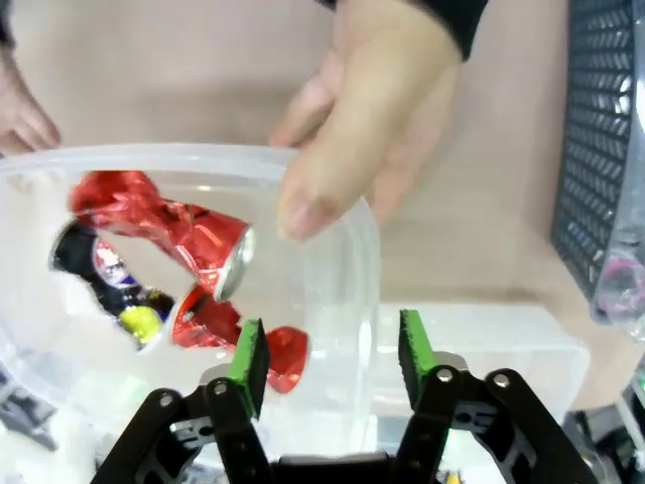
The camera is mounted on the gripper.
> Compute the depth of the surface at (189, 105) in camera coordinates. Answer in inches.
13.2 in
> Pick the nearer of the surface at (528, 365) and the surface at (247, 85).
The surface at (247, 85)
> What's the distance from my viewpoint to the surface at (384, 395)? Answer in inches.
18.6 in
> Looking at this photo, what's the depth of the surface at (74, 132)? Answer in inches.
14.2 in
> In the actual world, the surface at (384, 395) is how far from the surface at (74, 132)? Answer in inches.
21.0 in
> Work out how far the surface at (438, 306) is from the surface at (393, 398). Answer in inches.
6.5 in
> The surface at (528, 365) to the surface at (189, 105), how far? Answer in inches.
20.4 in
> Camera distance of the surface at (438, 306)? Answer in inches.
15.7 in
